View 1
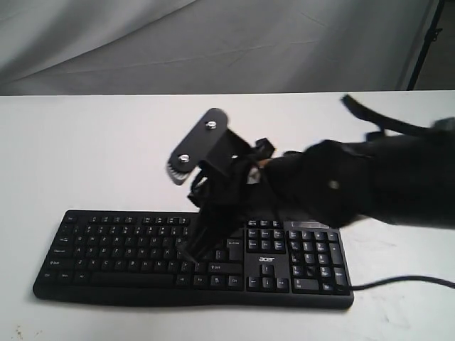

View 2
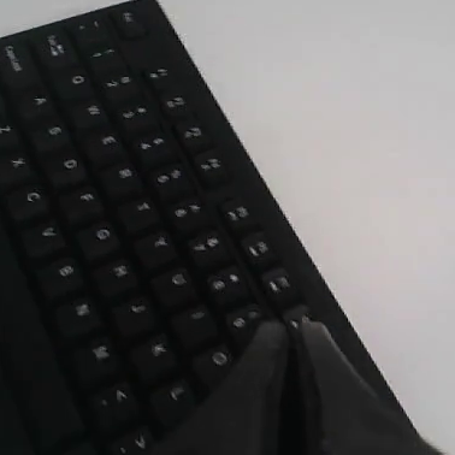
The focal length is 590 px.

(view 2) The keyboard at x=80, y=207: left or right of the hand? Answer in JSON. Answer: {"value": "left"}
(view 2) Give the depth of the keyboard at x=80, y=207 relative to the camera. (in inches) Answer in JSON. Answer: {"value_in": 10.1}
